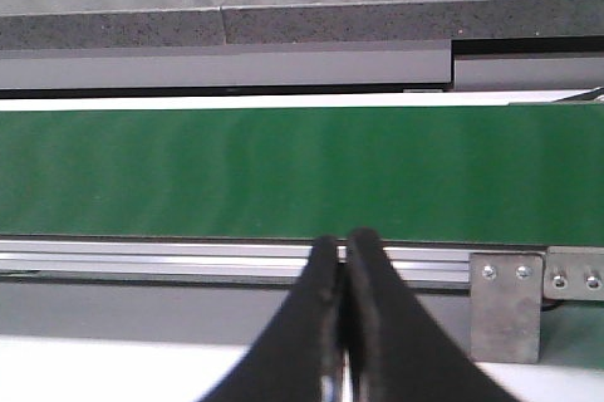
how far do my fingers have to go to hit the metal bracket, each way
Answer: 0.075 metres to the right, 0.114 metres down, 0.136 metres forward
